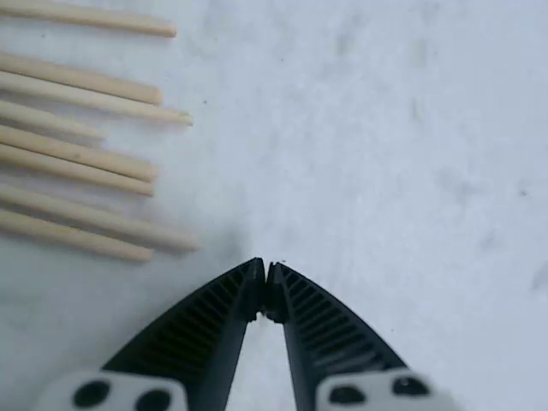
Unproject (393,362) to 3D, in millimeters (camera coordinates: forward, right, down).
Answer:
(84, 27, 35)

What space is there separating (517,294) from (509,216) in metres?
0.04

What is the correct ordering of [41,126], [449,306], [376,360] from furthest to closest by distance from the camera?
[449,306], [41,126], [376,360]

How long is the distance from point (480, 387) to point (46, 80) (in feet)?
0.69

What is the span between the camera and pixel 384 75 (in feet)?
0.55

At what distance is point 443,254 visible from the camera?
170 millimetres

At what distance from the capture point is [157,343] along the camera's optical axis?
0.297 ft

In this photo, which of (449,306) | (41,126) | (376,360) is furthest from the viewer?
(449,306)

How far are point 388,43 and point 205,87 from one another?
0.272 ft

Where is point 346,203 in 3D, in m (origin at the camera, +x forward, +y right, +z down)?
(0.159, 0.032, 0.002)

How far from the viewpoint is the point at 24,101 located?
0.13 metres

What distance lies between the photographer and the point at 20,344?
123 mm

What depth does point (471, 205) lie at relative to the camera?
175 mm

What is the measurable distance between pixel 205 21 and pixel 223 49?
0.036 ft

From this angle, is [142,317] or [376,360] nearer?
[376,360]

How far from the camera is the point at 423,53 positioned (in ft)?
0.57

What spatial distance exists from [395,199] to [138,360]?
120mm

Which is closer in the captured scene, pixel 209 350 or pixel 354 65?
pixel 209 350

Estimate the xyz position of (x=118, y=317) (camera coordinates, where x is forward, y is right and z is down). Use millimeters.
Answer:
(131, -51, 40)

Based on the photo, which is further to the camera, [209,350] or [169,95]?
[169,95]

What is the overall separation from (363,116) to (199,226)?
8.2 cm

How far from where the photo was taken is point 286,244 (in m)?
0.15

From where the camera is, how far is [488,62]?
7.16 inches
